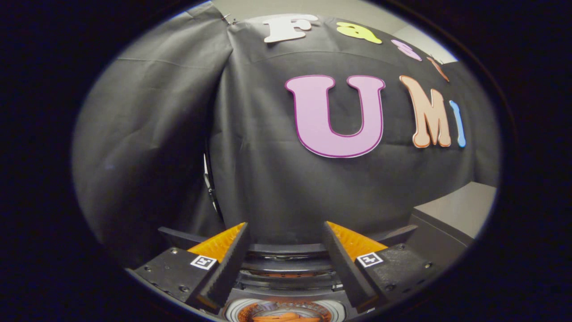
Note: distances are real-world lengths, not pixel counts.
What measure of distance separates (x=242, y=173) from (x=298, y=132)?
0.701 feet

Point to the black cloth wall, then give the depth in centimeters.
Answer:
(250, 147), 43.8 centimeters

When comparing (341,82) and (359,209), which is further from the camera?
(359,209)

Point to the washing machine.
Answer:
[286, 264]

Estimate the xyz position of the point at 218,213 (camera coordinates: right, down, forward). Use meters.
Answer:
(-0.213, 0.159, 0.384)

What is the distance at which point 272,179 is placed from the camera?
1.475 feet

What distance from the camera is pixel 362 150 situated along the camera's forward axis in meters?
0.397

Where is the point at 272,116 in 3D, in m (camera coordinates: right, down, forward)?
(-0.052, -0.178, 0.429)

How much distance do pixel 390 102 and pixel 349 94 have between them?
0.141 m

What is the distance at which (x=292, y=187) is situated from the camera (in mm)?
448

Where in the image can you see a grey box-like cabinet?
(451, 214)

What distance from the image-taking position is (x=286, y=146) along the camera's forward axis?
0.437m

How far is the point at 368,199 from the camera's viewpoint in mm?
421

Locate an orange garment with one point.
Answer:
(281, 317)

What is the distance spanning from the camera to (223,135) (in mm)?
347

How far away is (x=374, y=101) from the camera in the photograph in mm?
344

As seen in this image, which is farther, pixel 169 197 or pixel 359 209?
pixel 359 209

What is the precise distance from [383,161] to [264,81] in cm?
48.9

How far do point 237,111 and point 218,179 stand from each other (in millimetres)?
241

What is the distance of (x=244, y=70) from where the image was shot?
1.313 feet
